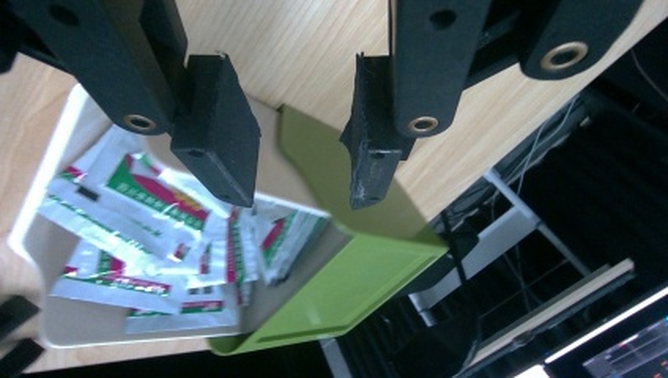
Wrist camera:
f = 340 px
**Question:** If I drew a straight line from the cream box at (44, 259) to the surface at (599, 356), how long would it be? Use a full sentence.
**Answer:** Taking depth into account, the cream box at (44, 259) and the surface at (599, 356) are 1822 mm apart.

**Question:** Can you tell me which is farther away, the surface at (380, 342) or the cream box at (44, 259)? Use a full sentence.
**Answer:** For the surface at (380, 342) versus the cream box at (44, 259), the deeper object is the surface at (380, 342).

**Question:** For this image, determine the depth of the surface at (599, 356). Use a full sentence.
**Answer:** The depth of the surface at (599, 356) is 1370 mm.

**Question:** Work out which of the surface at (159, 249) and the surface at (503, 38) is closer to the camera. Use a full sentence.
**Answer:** Of the surface at (159, 249) and the surface at (503, 38), the shallower in depth is the surface at (503, 38).

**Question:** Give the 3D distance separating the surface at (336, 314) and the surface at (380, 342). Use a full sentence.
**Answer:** The surface at (336, 314) and the surface at (380, 342) sit about 2021 mm from each other.

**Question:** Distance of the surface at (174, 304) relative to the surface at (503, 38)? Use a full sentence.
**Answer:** The 3D distance between the surface at (503, 38) and the surface at (174, 304) comes to 228 mm.

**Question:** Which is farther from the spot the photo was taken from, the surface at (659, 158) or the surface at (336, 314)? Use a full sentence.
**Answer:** In this photo, of the surface at (659, 158) and the surface at (336, 314), the more distant one is the surface at (659, 158).

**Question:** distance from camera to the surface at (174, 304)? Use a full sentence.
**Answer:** The surface at (174, 304) sits 217 mm from the camera.

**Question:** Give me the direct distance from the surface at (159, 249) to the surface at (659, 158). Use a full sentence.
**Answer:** The surface at (659, 158) lies at a distance from the surface at (159, 249) of about 2209 mm.

